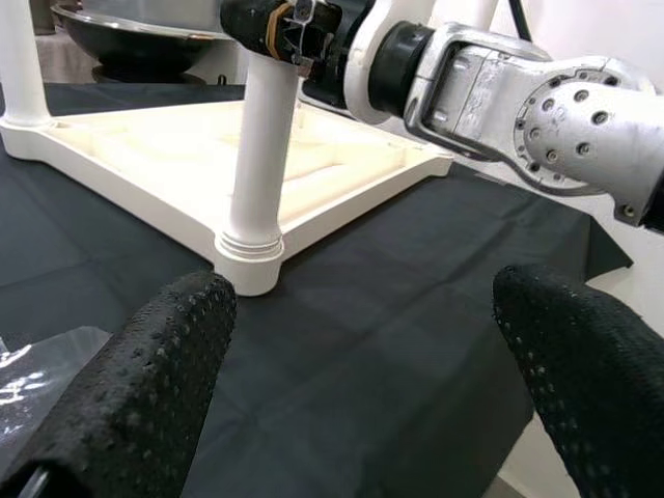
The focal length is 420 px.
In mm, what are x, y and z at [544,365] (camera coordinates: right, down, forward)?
(40, 23, 82)

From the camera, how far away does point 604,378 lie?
68 mm

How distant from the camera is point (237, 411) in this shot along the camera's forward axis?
0.223 m

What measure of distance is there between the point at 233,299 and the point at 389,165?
0.514m

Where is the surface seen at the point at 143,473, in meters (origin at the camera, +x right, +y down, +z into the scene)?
(-0.028, 0.033, 0.061)

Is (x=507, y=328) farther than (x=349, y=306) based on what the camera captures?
No

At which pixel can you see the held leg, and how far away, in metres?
(260,156), 0.272 metres

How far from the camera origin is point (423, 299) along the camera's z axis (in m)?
0.350

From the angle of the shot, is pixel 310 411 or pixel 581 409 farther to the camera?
pixel 310 411

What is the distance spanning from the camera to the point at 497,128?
19.4 cm

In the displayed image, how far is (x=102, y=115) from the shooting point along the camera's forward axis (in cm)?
46.1

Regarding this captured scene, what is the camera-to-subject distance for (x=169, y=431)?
0.219ft

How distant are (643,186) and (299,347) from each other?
201 mm

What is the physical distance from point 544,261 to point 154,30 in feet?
2.721

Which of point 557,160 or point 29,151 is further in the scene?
point 29,151

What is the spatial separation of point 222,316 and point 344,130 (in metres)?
0.587

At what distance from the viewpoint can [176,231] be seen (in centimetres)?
34.2

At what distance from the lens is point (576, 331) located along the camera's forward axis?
0.075 meters
